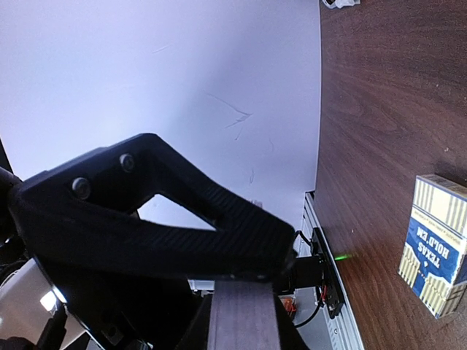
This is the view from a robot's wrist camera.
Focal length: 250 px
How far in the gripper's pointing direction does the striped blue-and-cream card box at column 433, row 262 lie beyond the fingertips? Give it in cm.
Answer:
around 3.2 cm
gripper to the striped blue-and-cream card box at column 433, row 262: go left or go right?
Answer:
right
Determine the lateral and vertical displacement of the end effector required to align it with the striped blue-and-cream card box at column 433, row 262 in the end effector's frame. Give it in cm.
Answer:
13.9 cm right / 2.4 cm down
